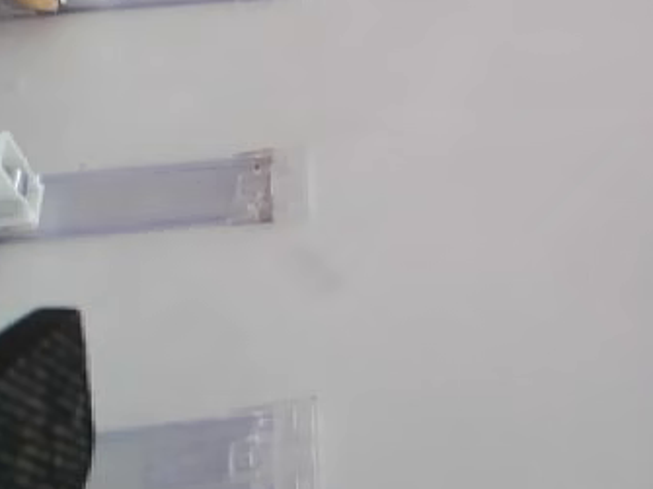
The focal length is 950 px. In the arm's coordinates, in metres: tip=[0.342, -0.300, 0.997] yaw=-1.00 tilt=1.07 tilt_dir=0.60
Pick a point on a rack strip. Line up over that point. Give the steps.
Rack strip: pixel (203, 462)
Where the gripper would land: below the image
Error right in the image ~ -0.079 m
Error up in the image ~ 0.079 m
Image right, in the arm's axes = (cos(yaw), sin(yaw)) = (cos(-1.00), sin(-1.00)) = (0.540, -0.841)
Image up, in the arm's axes = (-sin(yaw), cos(yaw)) = (0.841, 0.540)
Move = error right * image right + error up * image up = -0.079 * (0.540, -0.841) + 0.079 * (0.841, 0.540) = (0.024, 0.109) m
Goal = tip + move = (0.342, -0.300) + (0.024, 0.109) = (0.366, -0.191) m
Distance to move = sqrt(0.024**2 + 0.109**2) = 0.112 m
Lined up before moving (within 0.02 m)? 0.112 >= 0.02, so no
